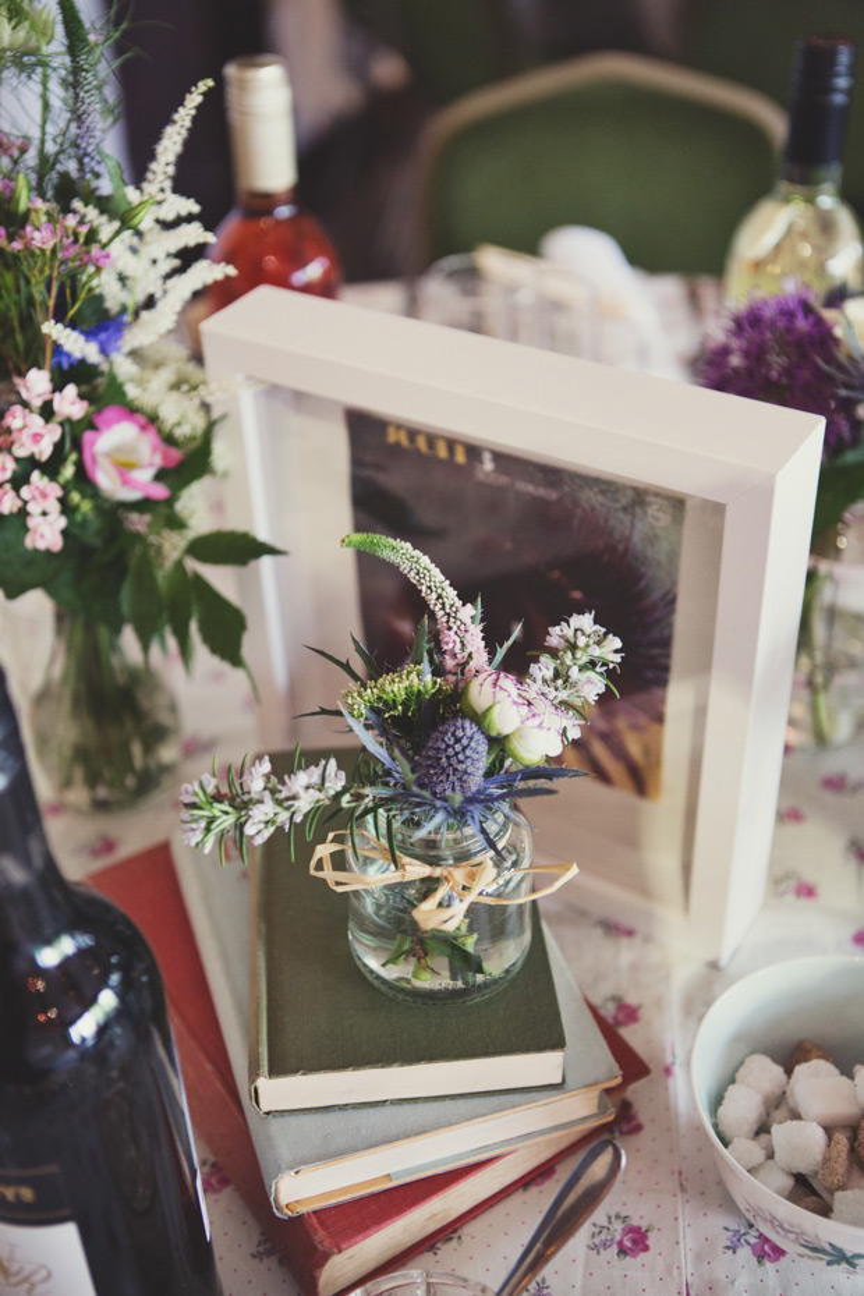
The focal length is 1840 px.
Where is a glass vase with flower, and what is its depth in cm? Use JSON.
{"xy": [428, 792], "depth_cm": 65.3}
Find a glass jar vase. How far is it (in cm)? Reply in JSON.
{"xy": [102, 719], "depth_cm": 90.7}
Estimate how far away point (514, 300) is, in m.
1.128
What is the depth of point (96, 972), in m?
0.610
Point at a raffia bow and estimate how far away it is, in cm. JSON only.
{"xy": [415, 870], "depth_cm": 67.5}
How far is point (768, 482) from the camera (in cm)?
69.3
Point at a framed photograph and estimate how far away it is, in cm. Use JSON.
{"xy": [537, 556], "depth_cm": 80.4}
